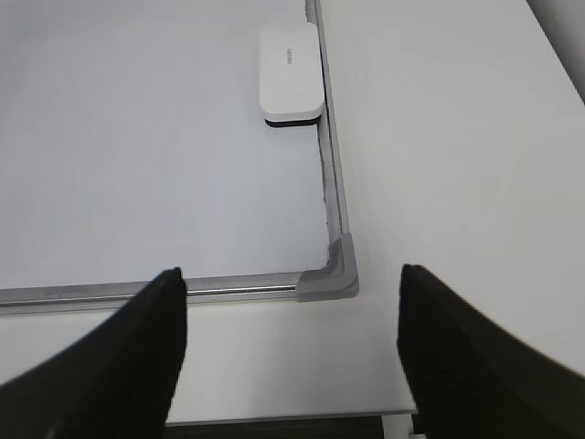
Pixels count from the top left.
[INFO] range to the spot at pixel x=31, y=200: 39.9 centimeters.
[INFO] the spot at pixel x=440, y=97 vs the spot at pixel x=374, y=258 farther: The spot at pixel x=440, y=97.
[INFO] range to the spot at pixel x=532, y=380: 6.9 centimeters.
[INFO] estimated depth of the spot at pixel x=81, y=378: 7.2 centimeters.
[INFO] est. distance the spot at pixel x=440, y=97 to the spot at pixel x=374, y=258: 19.5 centimeters.
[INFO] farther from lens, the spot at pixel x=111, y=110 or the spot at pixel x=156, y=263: The spot at pixel x=111, y=110.
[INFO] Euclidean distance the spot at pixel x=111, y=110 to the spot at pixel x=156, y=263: 19.0 centimeters.
